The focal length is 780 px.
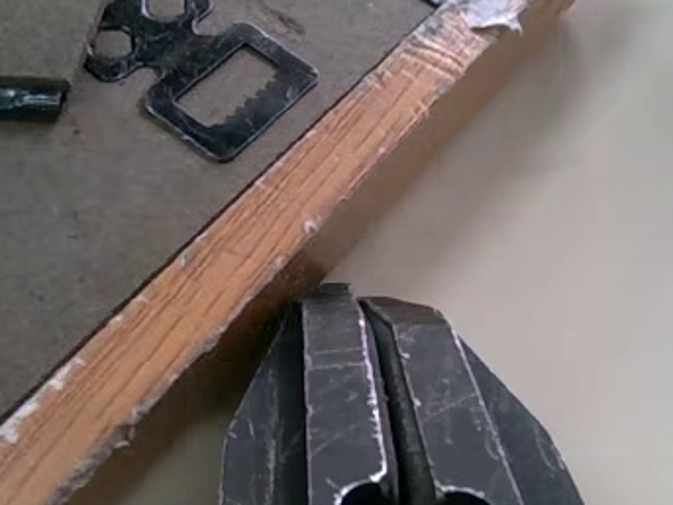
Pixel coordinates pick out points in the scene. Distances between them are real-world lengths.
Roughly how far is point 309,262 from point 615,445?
4.8cm

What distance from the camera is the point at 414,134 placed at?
10.2cm

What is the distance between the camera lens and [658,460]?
103 mm

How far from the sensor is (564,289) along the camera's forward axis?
0.379ft

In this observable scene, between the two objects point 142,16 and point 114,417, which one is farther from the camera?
point 142,16

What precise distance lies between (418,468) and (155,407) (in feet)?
0.09

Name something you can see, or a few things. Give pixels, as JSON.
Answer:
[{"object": "small metal hanger", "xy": [207, 71]}]

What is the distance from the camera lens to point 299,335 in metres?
0.09

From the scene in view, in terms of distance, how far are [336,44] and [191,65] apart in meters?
0.02

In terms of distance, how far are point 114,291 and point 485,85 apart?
0.211 ft

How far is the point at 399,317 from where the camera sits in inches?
3.56

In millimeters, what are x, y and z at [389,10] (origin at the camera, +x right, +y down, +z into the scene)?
(7, -34, 112)

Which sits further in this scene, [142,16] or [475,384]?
[142,16]

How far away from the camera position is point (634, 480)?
101 millimetres

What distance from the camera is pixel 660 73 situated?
0.14m

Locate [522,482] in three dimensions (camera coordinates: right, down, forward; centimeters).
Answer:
(1.6, 1.9, 6.4)

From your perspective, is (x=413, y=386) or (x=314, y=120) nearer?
(x=413, y=386)

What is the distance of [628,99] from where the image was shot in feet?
0.45
